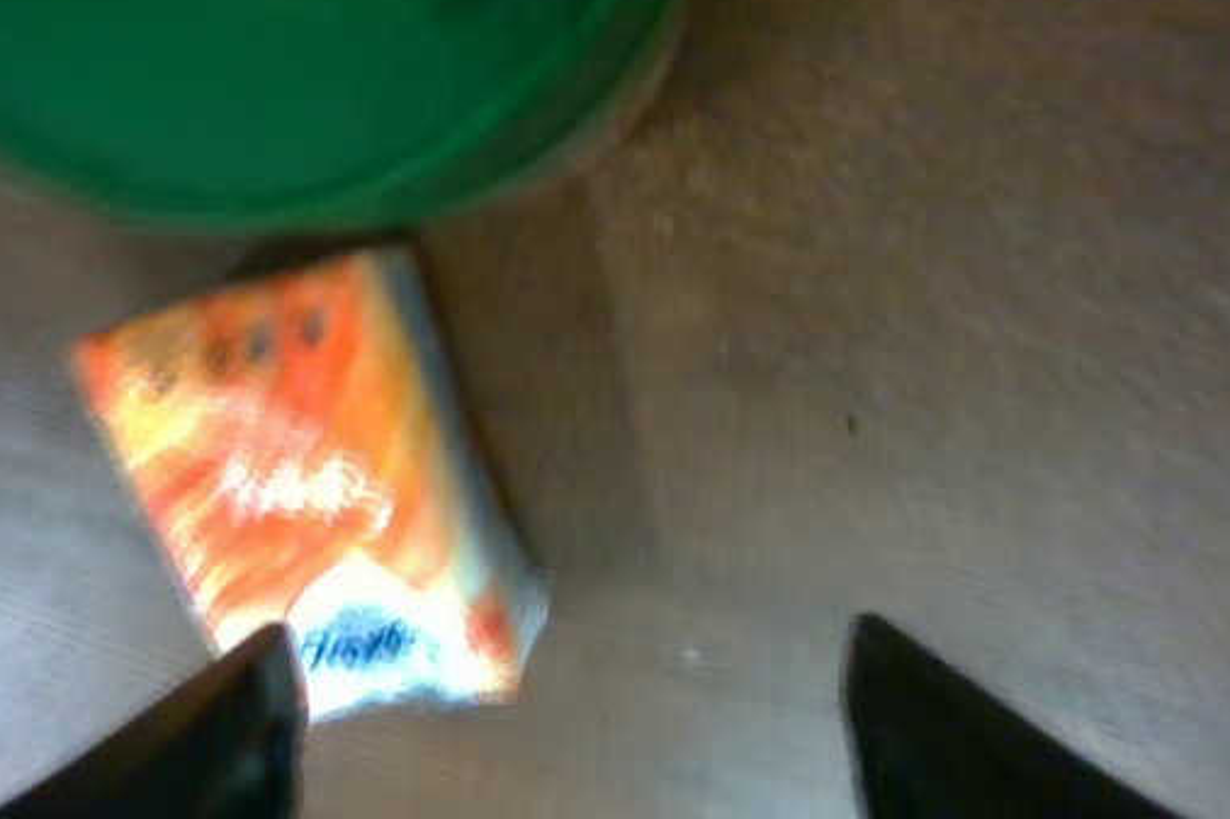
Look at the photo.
**Which half of the photo, right or left, would you crop off to get rid of the orange packet at [271, 392]?**
Left.

**Suppose a half-photo thumbnail must include the green lid. Which half, left or right, should it show?**
Left.

**If this photo were printed and then turned round through a half circle, which side would the green lid be on, left or right?**
Right.

